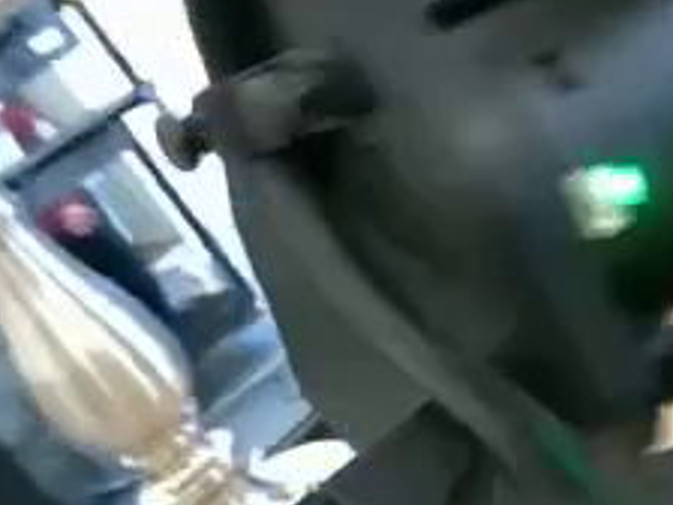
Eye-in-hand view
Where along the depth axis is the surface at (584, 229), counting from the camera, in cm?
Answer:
Approximately 10.3 cm.
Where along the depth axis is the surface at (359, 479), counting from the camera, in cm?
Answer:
Approximately 7.9 cm.
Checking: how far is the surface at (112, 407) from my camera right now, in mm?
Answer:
Approximately 410 mm.
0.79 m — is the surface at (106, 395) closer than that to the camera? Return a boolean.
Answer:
True
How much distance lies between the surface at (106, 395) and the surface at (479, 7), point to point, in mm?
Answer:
Approximately 325 mm.
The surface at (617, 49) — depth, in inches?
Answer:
Approximately 4.4 in.
